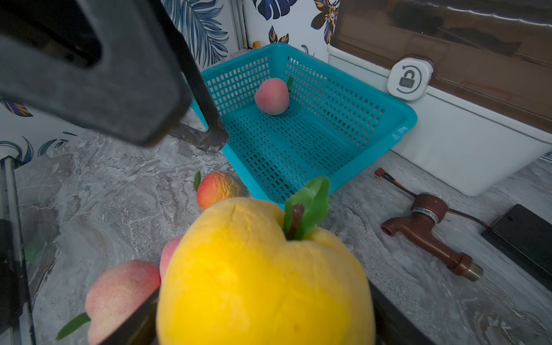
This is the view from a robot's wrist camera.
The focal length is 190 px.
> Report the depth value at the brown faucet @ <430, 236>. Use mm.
257
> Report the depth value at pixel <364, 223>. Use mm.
297
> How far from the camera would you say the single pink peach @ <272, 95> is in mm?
418
